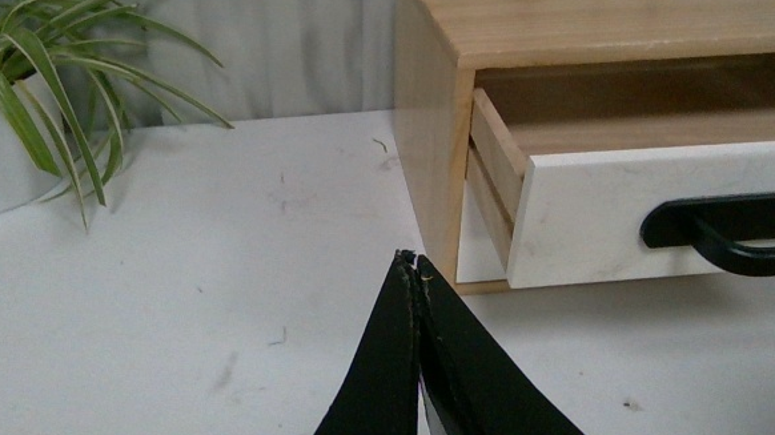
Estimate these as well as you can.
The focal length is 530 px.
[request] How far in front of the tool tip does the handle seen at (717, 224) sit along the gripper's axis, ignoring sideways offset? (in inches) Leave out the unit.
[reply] 4.9
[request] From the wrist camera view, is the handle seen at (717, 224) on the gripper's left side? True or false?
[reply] False
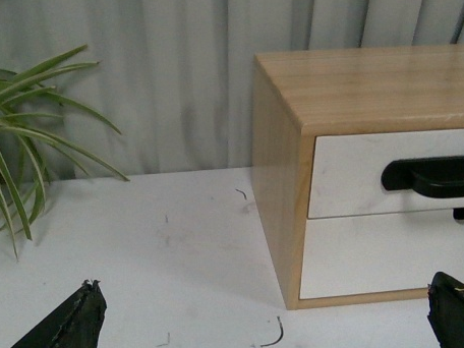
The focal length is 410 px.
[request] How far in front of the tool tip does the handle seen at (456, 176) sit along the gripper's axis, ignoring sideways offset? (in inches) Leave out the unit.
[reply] 8.2
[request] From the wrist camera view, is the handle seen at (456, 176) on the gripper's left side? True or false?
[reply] False
